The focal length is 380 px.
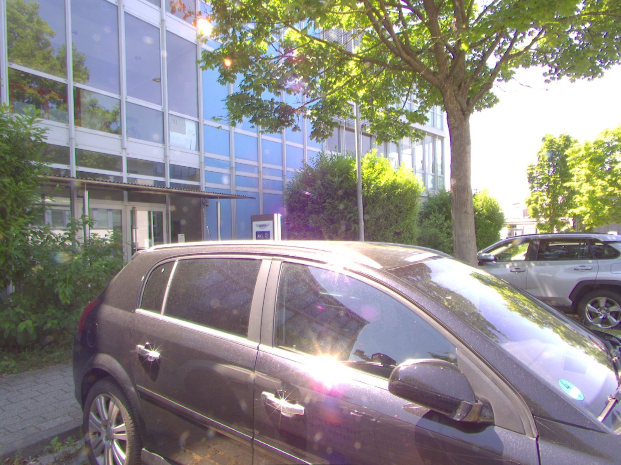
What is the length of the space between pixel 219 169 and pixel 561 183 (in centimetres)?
2451

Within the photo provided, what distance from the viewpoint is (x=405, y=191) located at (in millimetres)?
11690

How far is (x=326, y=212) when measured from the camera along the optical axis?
428 inches

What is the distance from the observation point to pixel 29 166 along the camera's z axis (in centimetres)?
518

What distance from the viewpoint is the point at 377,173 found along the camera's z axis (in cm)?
1142

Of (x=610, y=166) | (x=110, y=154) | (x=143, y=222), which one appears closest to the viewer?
(x=110, y=154)

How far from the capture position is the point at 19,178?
4.62 meters

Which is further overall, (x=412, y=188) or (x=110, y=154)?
(x=412, y=188)

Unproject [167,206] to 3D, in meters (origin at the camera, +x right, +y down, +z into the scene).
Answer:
(-3.95, -0.69, 10.54)

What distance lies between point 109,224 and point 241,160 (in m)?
5.41

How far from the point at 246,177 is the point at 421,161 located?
13.1 metres

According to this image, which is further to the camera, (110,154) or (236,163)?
(236,163)

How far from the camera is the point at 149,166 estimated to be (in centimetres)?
1109

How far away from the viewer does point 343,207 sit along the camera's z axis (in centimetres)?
1059

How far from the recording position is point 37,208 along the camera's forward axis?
528 cm

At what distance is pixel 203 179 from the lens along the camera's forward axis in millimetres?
11538

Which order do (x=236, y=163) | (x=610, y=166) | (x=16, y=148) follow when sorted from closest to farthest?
(x=16, y=148) → (x=236, y=163) → (x=610, y=166)

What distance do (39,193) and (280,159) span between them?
9.83m

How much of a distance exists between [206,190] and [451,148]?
826 cm

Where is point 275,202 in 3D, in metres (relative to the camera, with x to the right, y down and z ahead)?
(-1.27, -1.05, 13.98)

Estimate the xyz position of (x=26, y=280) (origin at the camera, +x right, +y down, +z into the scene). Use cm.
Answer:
(-379, 62, 507)

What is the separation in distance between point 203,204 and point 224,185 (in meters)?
1.06

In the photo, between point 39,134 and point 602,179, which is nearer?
point 39,134
